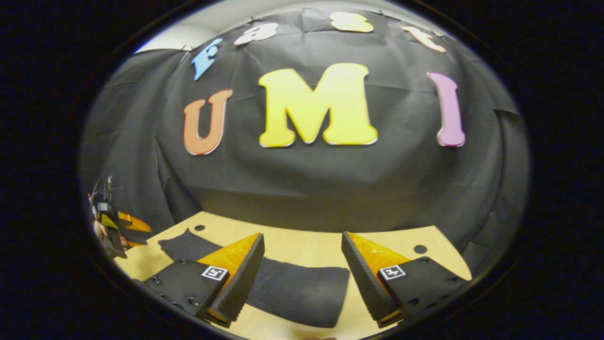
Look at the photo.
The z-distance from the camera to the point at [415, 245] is 38.6 cm.
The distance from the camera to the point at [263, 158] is 48.4 cm.
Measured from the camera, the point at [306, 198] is 50.1 cm away.
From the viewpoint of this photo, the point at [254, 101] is 45.0 cm away.
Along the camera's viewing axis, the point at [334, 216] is 51.7 cm out.
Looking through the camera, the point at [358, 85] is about 37.8 cm away.
